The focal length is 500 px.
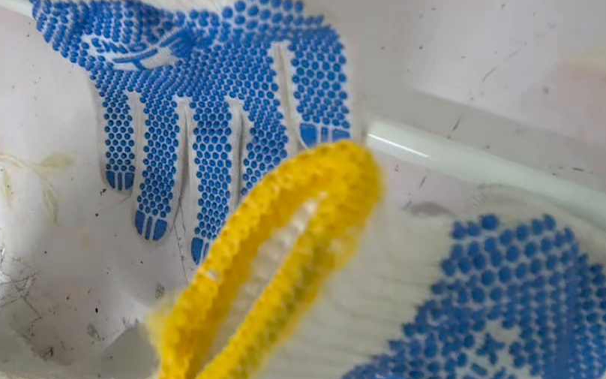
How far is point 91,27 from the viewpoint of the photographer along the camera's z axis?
0.497ft

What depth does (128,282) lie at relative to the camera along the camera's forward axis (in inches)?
10.52

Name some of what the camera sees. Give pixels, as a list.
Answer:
- blue-dotted glove [426, 347]

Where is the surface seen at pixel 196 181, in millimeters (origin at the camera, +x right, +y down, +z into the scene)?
(-55, -4, 253)

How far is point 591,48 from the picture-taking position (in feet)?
0.722

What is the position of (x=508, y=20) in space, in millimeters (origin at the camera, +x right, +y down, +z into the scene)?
(78, -64, 228)

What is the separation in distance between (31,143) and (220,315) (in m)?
0.271

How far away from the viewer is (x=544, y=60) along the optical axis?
224mm

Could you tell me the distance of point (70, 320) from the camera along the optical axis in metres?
0.276

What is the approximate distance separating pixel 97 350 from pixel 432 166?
0.193 m

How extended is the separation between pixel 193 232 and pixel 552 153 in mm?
154

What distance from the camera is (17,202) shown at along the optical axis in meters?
0.298

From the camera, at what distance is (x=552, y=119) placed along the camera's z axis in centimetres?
22.1

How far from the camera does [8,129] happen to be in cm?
30.6
